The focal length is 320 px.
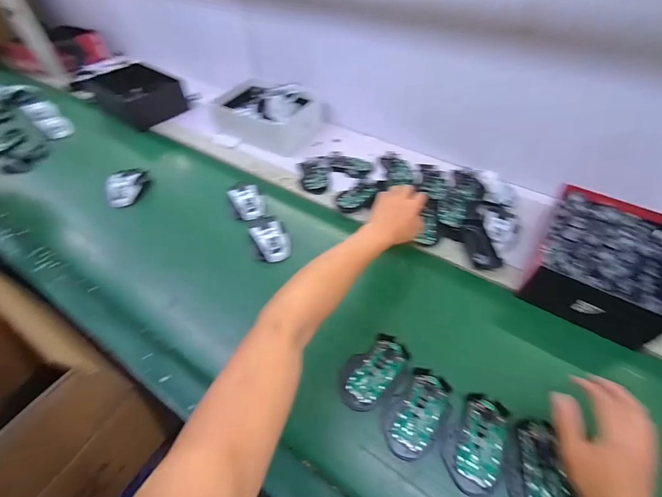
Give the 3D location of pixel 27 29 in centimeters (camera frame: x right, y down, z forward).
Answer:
(-96.3, -69.2, 102.7)

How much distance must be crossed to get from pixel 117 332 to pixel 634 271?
850 mm

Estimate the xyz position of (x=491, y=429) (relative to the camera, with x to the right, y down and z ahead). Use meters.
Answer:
(0.207, 0.233, 0.416)

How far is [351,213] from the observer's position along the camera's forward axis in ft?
2.208

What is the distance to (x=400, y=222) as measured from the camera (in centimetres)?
51.4

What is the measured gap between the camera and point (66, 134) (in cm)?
90.0

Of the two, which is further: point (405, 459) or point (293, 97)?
point (293, 97)

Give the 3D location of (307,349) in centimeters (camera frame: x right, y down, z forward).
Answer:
(-4.0, 17.3, 55.4)

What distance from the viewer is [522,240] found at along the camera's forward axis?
2.354 feet

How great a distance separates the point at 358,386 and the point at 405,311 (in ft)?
0.676

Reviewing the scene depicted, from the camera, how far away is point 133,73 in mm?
1043

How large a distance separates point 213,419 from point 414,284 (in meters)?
0.445

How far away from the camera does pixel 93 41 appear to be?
1.200 m

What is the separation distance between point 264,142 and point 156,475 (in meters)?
0.756

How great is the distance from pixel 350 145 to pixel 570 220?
525 mm

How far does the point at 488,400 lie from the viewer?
1.437ft

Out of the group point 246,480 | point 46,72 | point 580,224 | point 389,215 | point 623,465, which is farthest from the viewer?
point 46,72

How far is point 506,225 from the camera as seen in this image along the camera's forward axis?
0.622 meters

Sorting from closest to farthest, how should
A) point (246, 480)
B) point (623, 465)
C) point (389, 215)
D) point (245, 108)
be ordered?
1. point (246, 480)
2. point (623, 465)
3. point (389, 215)
4. point (245, 108)

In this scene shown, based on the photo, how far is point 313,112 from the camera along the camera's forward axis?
32.41 inches

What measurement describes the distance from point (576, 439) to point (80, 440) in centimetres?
66.9

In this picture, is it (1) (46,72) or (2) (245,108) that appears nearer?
(2) (245,108)

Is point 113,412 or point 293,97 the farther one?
point 293,97
